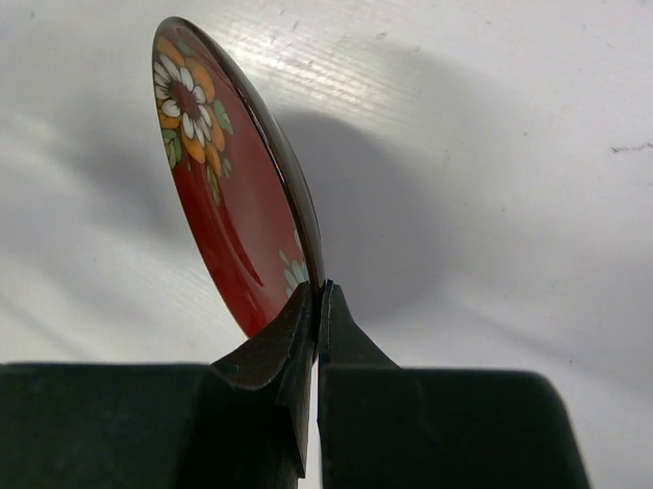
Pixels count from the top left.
farther from viewpoint the spot at pixel (x=362, y=166) vs the spot at pixel (x=282, y=230)	The spot at pixel (x=362, y=166).
depth to the spot at pixel (x=587, y=261)	7.7 inches.
nearer of the spot at pixel (x=585, y=68) and the spot at pixel (x=291, y=129)	The spot at pixel (x=585, y=68).
far object the spot at pixel (x=331, y=59) vs the spot at pixel (x=531, y=61)	The spot at pixel (x=331, y=59).
Euclidean the spot at pixel (x=282, y=230)–the spot at pixel (x=331, y=59)	4.5 inches.
d(the spot at pixel (x=291, y=129), the spot at pixel (x=362, y=166))	1.9 inches.
3D distance between the spot at pixel (x=531, y=61) and the spot at pixel (x=587, y=261)	4.0 inches.
